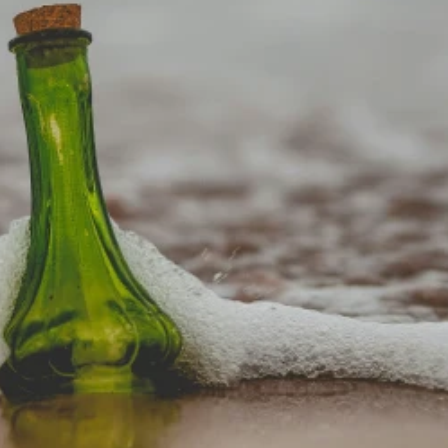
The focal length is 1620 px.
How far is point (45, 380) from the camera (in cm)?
68.6
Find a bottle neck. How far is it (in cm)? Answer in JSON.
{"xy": [60, 130], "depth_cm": 64.5}
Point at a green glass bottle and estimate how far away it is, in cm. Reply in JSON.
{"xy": [72, 240], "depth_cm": 65.7}
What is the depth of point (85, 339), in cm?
68.0
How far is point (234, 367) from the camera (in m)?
0.72
